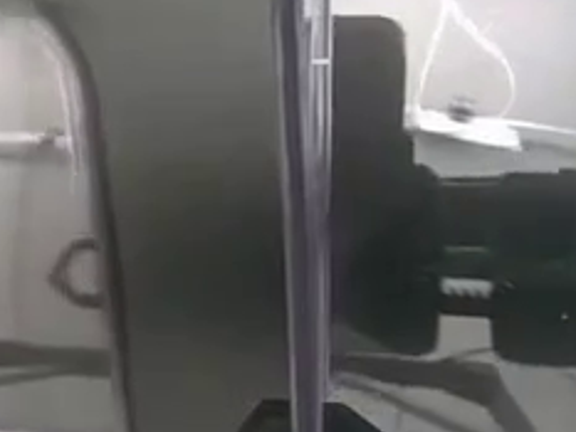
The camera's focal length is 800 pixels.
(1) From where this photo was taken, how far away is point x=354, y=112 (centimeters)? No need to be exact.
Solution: The distance from the camera to point x=354, y=112 is 15cm.
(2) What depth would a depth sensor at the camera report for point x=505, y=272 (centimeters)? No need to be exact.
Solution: Measured from the camera, point x=505, y=272 is 15cm away.
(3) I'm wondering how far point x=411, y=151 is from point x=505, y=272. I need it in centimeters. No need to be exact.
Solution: Straight-line distance, point x=505, y=272 to point x=411, y=151: 3cm.
